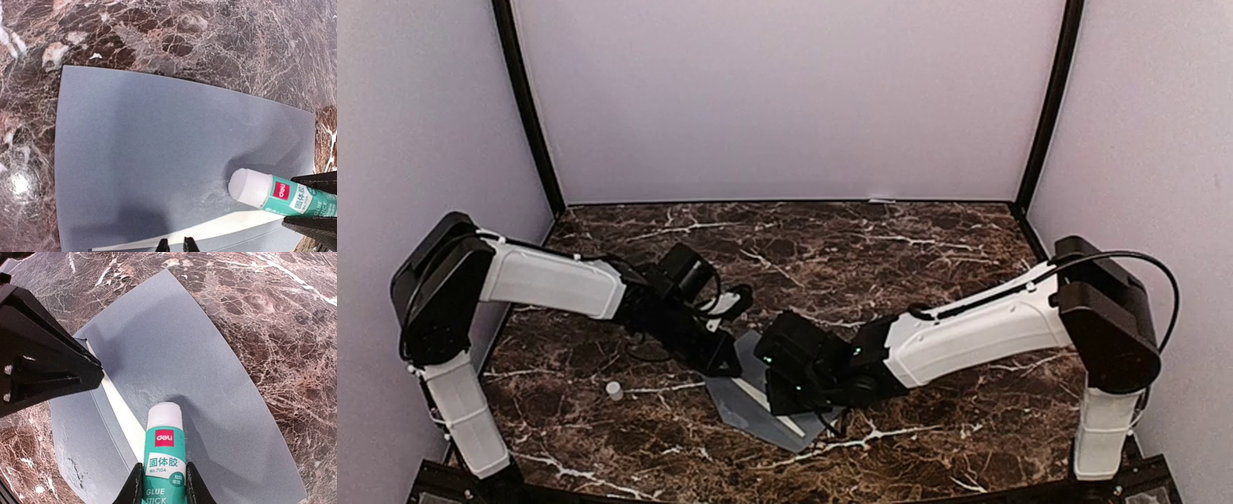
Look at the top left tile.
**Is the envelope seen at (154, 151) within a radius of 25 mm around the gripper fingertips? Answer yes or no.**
No.

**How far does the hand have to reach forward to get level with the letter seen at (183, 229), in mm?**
About 17 mm.

